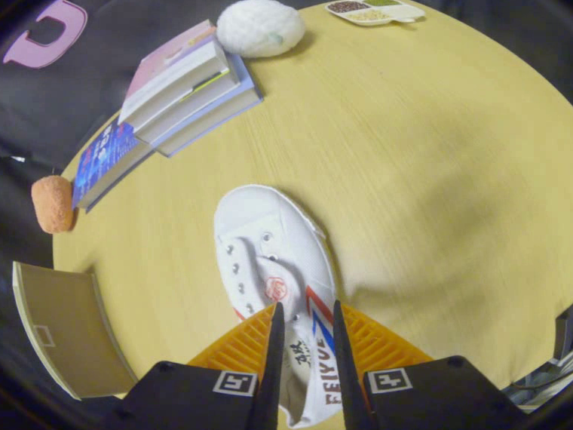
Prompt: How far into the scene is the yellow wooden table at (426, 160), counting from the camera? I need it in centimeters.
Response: The camera is 21 centimeters from the yellow wooden table at (426, 160).

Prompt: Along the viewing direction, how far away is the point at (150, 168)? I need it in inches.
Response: Looks like 14 inches.

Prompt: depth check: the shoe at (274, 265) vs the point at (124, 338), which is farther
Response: Farther: the point at (124, 338)

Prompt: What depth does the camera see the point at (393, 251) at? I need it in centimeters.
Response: Roughly 20 centimeters from the viewpoint.

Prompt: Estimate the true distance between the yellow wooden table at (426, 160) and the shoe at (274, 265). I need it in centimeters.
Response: ~18 centimeters

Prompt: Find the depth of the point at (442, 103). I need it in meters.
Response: The depth is 0.22 meters.

